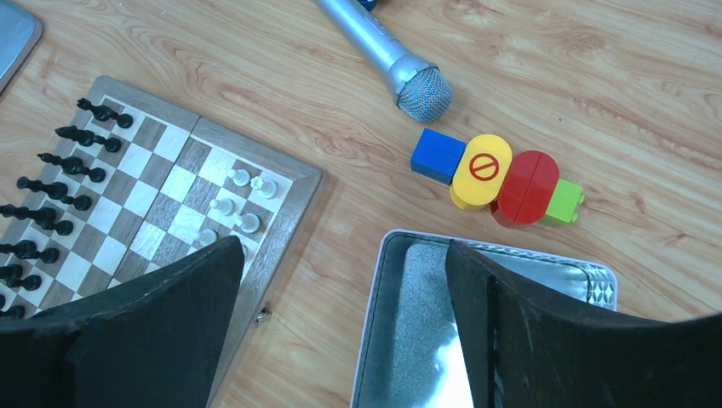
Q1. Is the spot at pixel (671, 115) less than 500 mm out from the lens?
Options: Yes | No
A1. Yes

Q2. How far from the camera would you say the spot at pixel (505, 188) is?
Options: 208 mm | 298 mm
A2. 298 mm

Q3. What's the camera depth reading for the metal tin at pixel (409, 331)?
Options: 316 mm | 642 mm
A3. 316 mm

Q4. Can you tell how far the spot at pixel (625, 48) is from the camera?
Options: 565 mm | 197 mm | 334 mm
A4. 334 mm

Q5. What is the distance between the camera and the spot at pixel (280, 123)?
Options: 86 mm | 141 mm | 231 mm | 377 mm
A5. 377 mm

